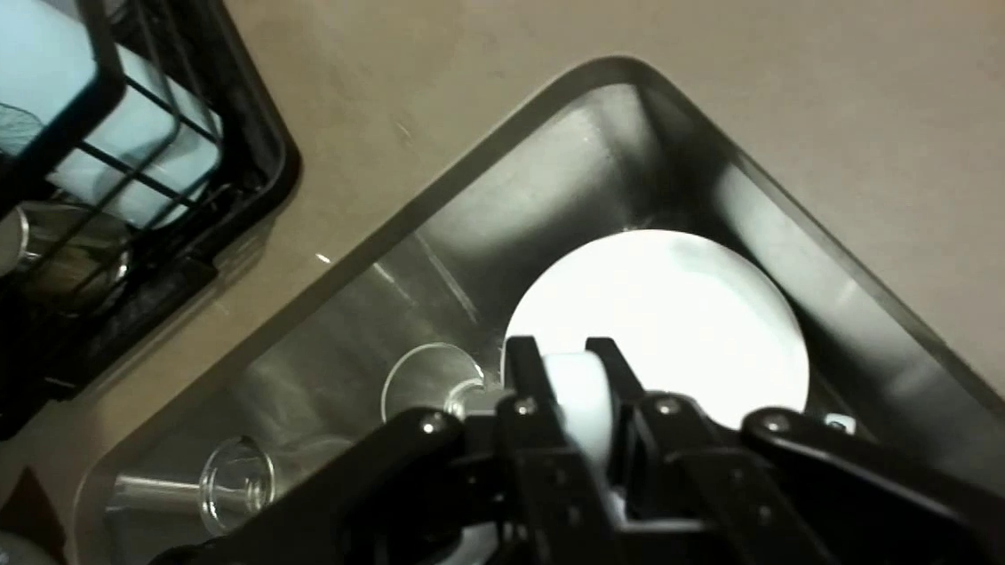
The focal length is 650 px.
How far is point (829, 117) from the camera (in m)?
0.242
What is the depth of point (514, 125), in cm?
31.6
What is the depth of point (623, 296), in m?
0.397
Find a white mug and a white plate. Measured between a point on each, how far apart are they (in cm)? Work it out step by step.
White mug: at (581, 400), depth ~ 14.2 cm
White plate: at (665, 311), depth ~ 39.1 cm
Gap in the image plane ~ 10.4 cm
Depth gap = 39.1 - 14.2 = 24.9 cm
Distance = sqrt(gap in the image plane**2 + depth gap**2) = sqrt(10.4**2 + 24.9**2) = 27.0 cm
